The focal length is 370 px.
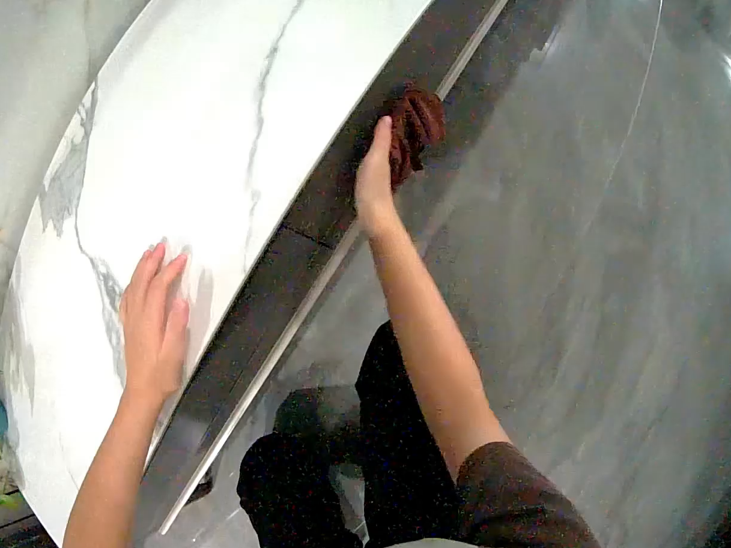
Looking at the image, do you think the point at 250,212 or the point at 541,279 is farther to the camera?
the point at 541,279

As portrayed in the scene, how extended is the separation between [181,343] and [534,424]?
0.613 m

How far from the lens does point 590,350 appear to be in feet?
1.917

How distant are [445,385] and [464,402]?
0.079 feet

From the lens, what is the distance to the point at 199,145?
1.026 feet

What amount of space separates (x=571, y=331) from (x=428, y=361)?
41.9 centimetres

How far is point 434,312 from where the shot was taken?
35.2 centimetres

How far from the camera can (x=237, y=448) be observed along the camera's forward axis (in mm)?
728

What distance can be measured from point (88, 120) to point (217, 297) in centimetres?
33.8

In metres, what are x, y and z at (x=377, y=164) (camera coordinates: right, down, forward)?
(0.014, -0.108, 0.353)

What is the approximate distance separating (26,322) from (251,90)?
458 mm

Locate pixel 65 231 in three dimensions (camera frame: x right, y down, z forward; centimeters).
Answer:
(-37.2, -6.2, 34.9)

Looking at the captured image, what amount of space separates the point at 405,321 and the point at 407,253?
6.7cm

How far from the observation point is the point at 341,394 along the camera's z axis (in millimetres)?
664

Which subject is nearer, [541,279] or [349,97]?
[349,97]

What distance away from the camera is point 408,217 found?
0.693 meters

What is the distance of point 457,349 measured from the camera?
34.1cm

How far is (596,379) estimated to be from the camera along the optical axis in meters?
0.570

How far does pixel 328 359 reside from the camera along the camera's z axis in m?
0.705

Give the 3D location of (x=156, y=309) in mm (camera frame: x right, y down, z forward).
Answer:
(-177, 28, 276)
